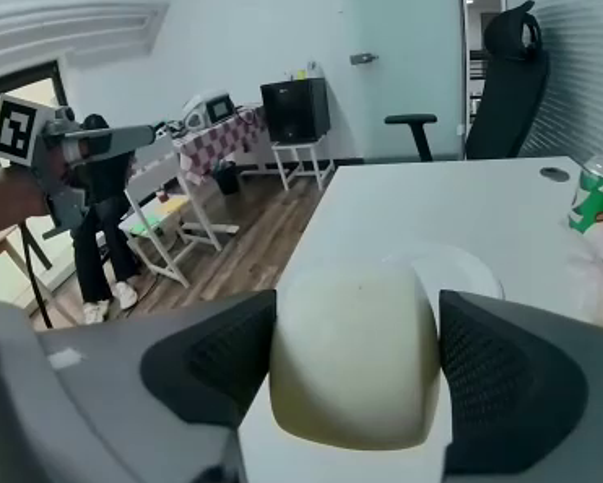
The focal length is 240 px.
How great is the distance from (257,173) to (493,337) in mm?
2791

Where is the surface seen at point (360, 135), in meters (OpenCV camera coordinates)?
(0.505, -0.940, 2.004)

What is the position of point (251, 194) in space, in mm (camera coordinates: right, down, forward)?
(-492, -437, 2371)

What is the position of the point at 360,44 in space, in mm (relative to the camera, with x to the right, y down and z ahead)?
(392, -1519, 1464)

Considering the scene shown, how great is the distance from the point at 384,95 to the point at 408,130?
384 millimetres

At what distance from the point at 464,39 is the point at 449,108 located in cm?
57.1

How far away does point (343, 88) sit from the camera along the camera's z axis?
5.794 feet

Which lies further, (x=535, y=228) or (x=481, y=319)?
(x=535, y=228)

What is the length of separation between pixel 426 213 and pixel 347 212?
0.483 ft

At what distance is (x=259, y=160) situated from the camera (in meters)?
2.60

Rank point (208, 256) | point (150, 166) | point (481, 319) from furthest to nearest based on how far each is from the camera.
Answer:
point (208, 256)
point (150, 166)
point (481, 319)

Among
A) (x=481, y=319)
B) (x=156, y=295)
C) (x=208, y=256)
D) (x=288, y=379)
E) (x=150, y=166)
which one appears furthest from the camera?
(x=208, y=256)

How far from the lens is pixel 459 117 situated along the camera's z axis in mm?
1539

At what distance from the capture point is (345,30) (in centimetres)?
142.6

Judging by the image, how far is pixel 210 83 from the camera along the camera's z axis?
221.2 cm

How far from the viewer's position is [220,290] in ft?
4.90

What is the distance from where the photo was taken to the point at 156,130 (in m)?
1.48

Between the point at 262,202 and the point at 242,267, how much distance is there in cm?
77.3

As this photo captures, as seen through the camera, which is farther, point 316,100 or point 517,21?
point 316,100

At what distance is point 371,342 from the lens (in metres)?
0.08

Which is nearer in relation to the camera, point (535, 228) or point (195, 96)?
point (535, 228)

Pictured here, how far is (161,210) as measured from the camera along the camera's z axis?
1.49 m

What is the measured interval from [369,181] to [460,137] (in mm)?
1783
